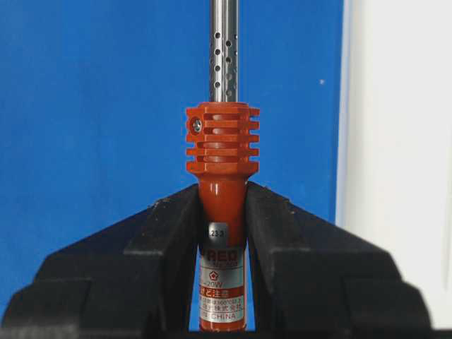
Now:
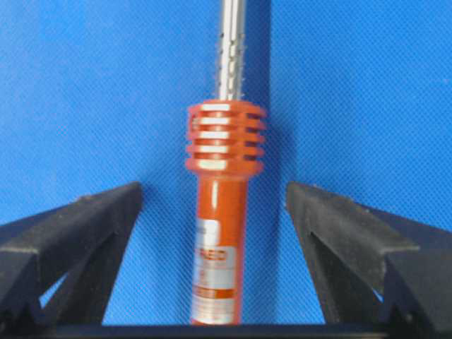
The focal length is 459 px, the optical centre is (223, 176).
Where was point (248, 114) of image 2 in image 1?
moved
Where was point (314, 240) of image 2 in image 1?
on the gripper
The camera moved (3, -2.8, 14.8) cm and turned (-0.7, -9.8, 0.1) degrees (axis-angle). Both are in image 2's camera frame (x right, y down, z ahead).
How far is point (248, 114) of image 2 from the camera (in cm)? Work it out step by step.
In image 1: it moved, so can't triangulate
Depth by eye ≈ 14.8 cm
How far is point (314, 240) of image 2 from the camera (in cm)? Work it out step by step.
In image 1: it moves with the camera, so can't triangulate
Depth by eye ≈ 13.9 cm
